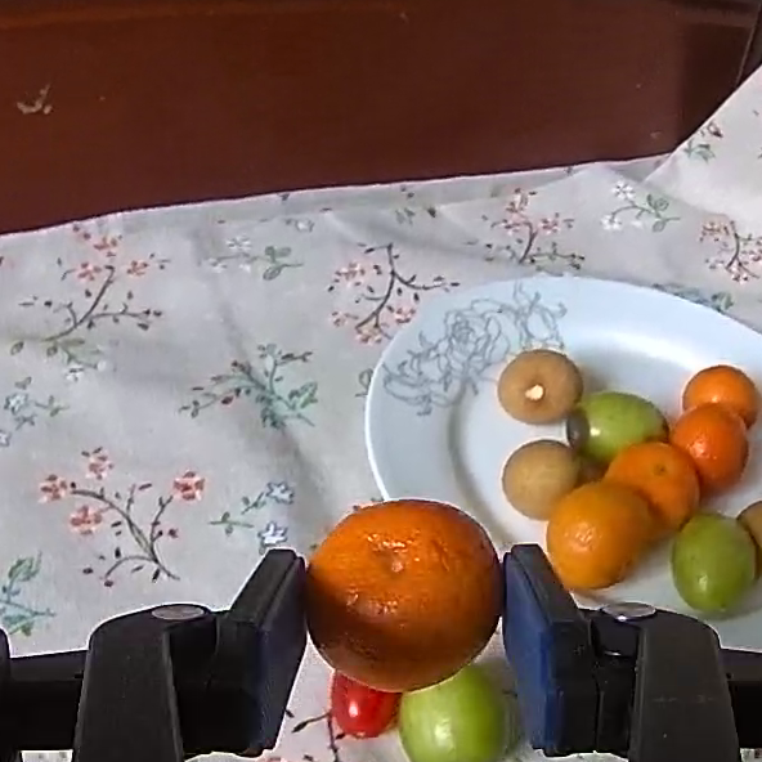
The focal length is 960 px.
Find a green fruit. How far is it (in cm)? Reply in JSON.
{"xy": [456, 720], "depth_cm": 23.3}
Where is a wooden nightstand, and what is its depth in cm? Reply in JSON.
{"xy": [308, 57], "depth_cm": 39.6}
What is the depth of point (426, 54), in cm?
42.0
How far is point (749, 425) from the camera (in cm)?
35.0
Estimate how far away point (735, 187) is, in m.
0.50
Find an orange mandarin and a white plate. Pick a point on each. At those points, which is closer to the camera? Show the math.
Orange mandarin: at (404, 591), depth ≈ 14.2 cm
White plate: at (668, 321), depth ≈ 40.9 cm
Depths: 14.2 < 40.9
Closer to the camera: orange mandarin
